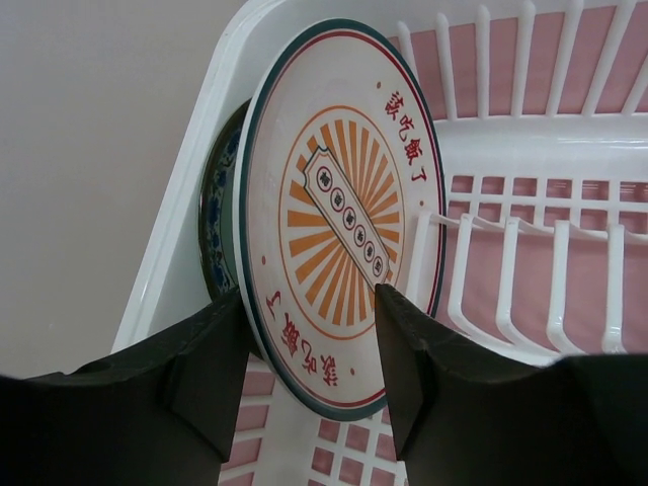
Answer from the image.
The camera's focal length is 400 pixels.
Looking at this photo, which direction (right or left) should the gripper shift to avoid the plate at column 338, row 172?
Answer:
left
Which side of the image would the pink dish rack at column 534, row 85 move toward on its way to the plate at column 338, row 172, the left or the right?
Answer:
left
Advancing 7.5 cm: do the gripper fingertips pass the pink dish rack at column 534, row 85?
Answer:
nope
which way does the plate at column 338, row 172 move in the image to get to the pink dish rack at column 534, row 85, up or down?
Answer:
up
